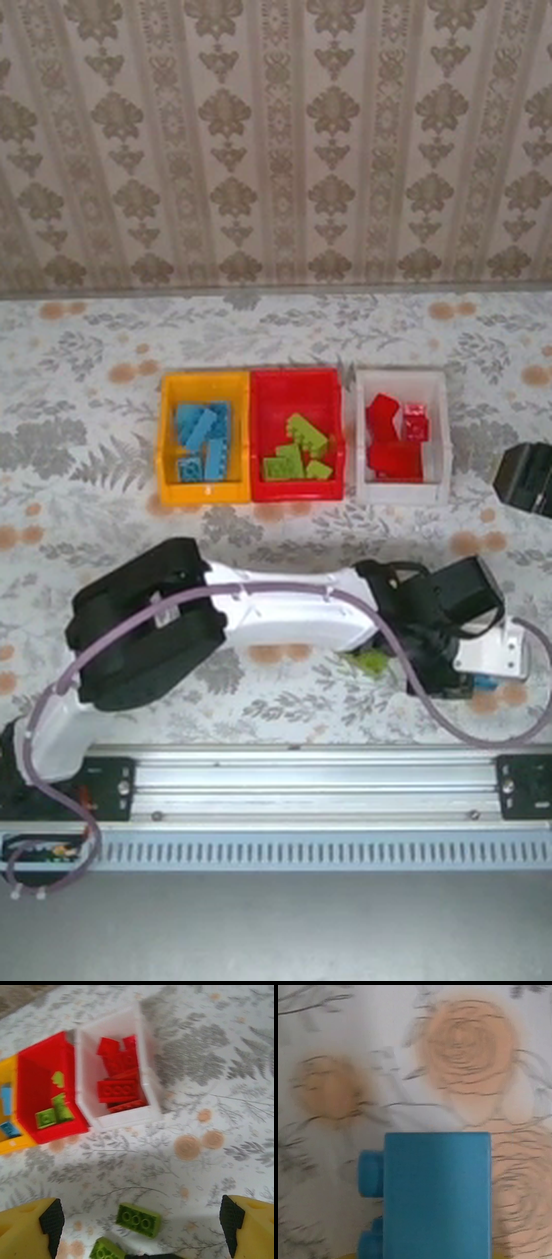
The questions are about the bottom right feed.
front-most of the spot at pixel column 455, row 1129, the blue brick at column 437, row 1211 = the blue brick at column 437, row 1211
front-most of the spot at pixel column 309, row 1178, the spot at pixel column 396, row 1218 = the spot at pixel column 396, row 1218
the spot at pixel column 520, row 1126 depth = 10.1 centimetres
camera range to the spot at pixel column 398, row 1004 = 10.6 centimetres
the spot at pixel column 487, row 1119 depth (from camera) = 10.2 centimetres
